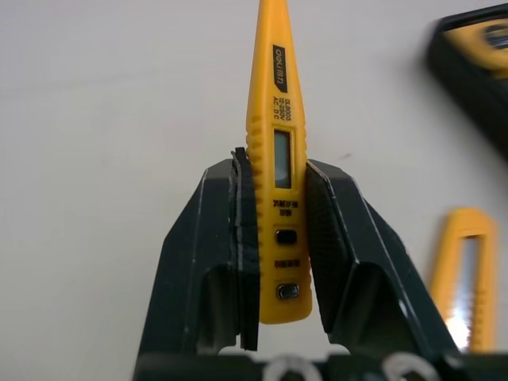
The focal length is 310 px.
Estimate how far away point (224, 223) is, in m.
0.063
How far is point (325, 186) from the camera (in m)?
0.071
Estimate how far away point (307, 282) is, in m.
0.079
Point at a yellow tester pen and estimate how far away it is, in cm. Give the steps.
Position in the image: (275, 118)
Opposite edges: (250, 162), (306, 160)
Apparent size = √((306 − 250)² + (162 − 160)²) = 56 px
Actual size ≈ 1.5 cm
Depth = focal length × actual size / apparent size = 310 × 1.5 / 56 = 8.3 cm
